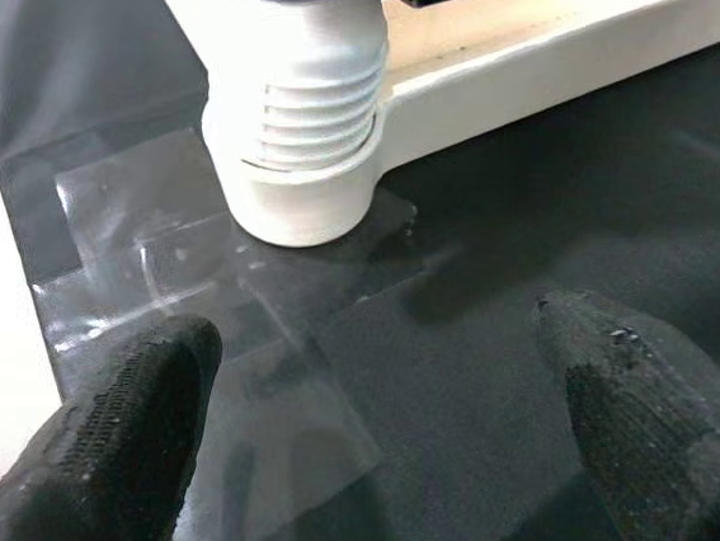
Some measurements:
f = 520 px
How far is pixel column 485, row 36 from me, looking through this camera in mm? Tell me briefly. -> Looks like 270 millimetres.
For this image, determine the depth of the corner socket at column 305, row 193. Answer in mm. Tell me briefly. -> 171 millimetres, roughly.
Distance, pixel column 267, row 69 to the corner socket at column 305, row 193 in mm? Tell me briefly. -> Straight line: 49 millimetres.
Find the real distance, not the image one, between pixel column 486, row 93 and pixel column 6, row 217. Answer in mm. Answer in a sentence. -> I get 195 millimetres.
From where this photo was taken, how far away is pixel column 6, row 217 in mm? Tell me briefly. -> Somewhere near 199 millimetres.
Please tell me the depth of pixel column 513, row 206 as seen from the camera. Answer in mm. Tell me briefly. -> Depth: 207 millimetres.
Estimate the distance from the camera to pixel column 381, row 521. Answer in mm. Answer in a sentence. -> Pixel column 381, row 521 sits about 142 millimetres away.
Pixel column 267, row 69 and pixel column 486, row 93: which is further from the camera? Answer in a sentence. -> Pixel column 486, row 93 is the more distant one.
